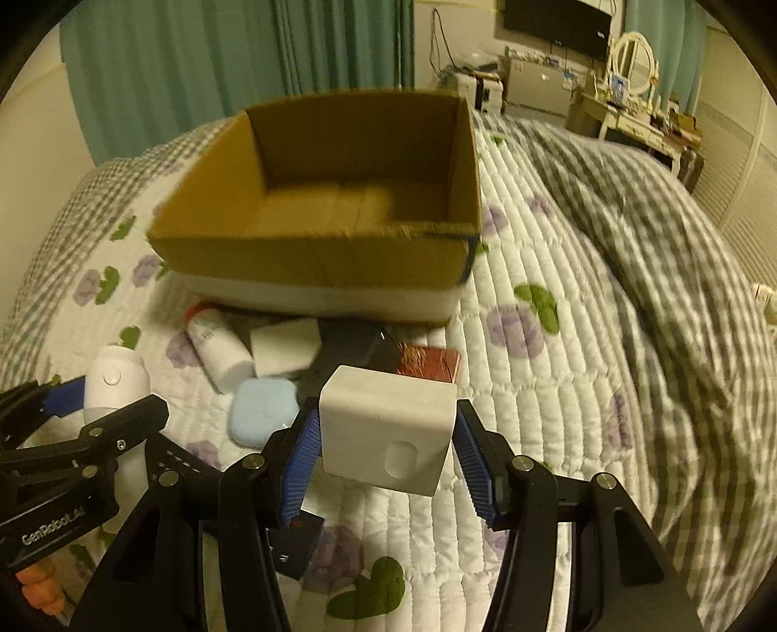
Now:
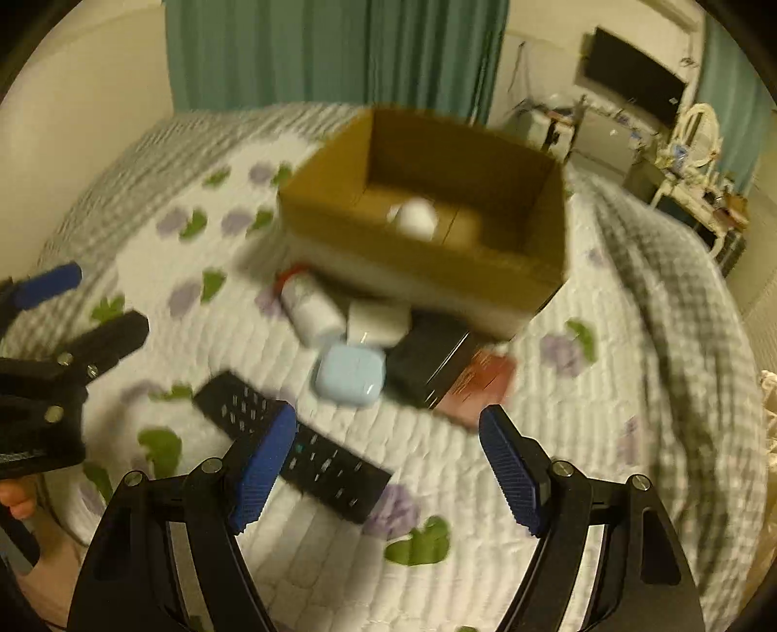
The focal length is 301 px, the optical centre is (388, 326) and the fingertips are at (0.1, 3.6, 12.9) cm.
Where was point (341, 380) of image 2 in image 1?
[252, 421]
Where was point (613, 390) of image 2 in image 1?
[588, 360]
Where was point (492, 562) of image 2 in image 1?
[463, 599]
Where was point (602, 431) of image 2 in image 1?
[583, 416]
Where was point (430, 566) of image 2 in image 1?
[383, 616]
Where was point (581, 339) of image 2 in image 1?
[536, 305]
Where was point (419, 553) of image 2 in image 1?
[368, 604]
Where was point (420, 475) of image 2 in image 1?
[362, 512]
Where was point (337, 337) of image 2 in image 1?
[246, 372]
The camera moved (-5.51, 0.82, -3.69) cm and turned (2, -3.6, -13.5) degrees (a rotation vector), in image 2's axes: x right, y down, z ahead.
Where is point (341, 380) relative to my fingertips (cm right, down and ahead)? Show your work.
In image 1: (252, 421)
Lens distortion: too large to triangulate
Estimated depth ≈ 21.0 cm
Right of the camera = (x − centre x) × depth / focal length = (341 − 388) × 21.0 / 301 = -3.3 cm
Down from the camera = (y − centre y) × depth / focal length = (380 − 326) × 21.0 / 301 = 3.8 cm
From the fingertips = (right, down, depth) − fingertips = (-3.3, 3.8, 21.0) − (0.1, 3.6, 12.9) = (-3.4, 0.2, 8.1) cm
Is that point where the fingertips would close? no
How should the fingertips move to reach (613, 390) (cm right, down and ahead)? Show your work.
In image 1: (588, 360)
Lens distortion: too large to triangulate
Estimated depth ≈ 20.7 cm
Right of the camera ≈ 20.0 cm
Down from the camera ≈ 5.6 cm
From the fingertips = (right, down, depth) − fingertips = (20.0, 5.6, 20.7) − (0.1, 3.6, 12.9) = (19.9, 2.0, 7.8) cm
Is that point where the fingertips would close? no
